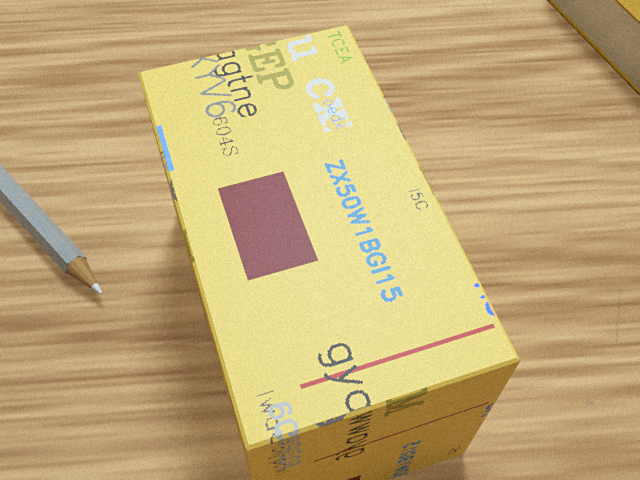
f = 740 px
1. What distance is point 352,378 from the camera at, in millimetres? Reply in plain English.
Point 352,378 lies at roughly 165 millimeters from the camera.
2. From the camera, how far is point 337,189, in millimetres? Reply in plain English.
The distance between the lens and point 337,189 is 193 millimeters.
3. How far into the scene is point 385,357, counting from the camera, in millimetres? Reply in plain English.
The estimated depth of point 385,357 from the camera is 168 millimeters.
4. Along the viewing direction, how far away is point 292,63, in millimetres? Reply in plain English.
Point 292,63 has a depth from the camera of 217 millimeters.
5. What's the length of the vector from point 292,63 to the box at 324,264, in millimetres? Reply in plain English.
Straight-line distance, point 292,63 to the box at 324,264: 69 millimeters.
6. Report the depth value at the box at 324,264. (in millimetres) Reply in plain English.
The distance from the camera to the box at 324,264 is 181 millimeters.
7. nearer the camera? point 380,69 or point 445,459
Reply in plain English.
In the depth comparison of point 380,69 and point 445,459, the closer one is point 445,459.
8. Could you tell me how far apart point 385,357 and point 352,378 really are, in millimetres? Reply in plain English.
The direct distance between point 385,357 and point 352,378 works out to 9 millimeters.
